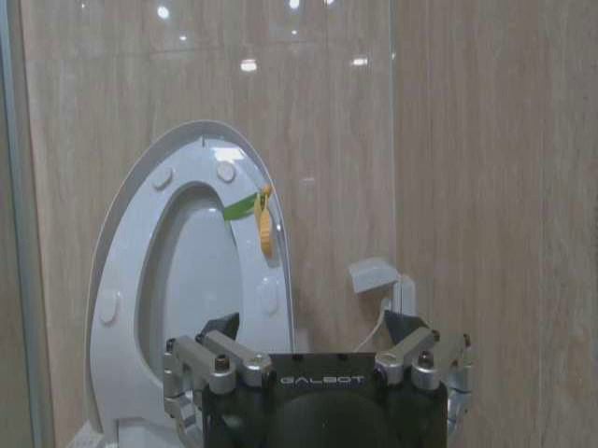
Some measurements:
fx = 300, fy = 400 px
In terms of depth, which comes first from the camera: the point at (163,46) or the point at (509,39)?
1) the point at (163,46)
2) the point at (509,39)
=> 2
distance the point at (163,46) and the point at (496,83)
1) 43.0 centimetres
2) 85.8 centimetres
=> 2
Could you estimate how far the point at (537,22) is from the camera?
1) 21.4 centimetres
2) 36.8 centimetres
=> 2
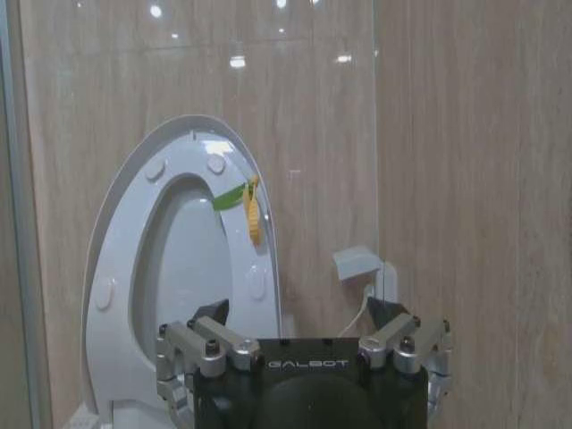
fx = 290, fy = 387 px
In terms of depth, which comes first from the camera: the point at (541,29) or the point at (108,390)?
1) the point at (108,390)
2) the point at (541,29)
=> 2
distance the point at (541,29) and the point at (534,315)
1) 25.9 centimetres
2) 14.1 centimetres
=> 1
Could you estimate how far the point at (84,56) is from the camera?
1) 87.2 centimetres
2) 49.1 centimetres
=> 1
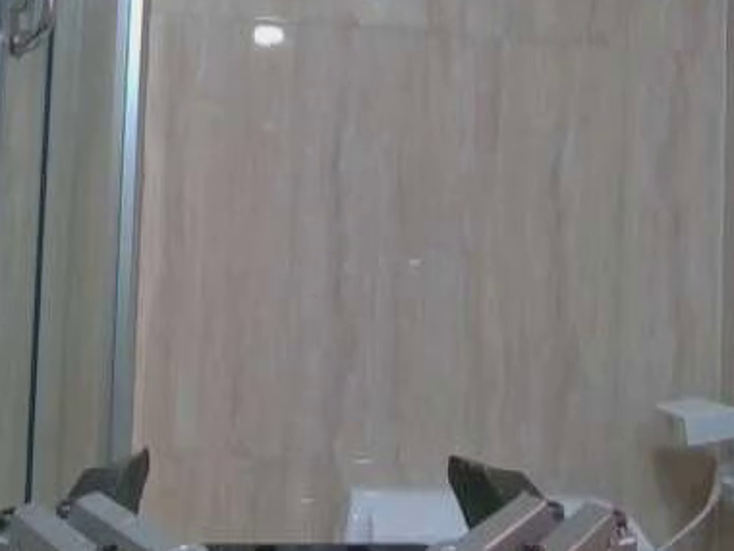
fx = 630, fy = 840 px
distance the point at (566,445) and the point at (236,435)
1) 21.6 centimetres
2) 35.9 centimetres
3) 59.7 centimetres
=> 3
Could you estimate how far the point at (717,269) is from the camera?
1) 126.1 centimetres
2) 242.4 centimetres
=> 1
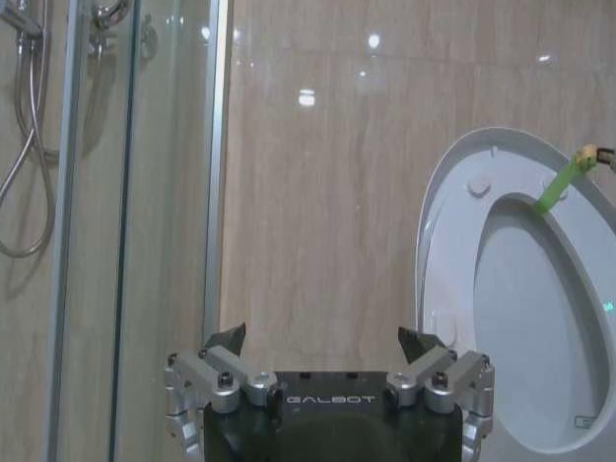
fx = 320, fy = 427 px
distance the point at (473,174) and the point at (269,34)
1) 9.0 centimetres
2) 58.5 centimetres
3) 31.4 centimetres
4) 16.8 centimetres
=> 2
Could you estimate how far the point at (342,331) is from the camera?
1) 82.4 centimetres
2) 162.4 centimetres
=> 1
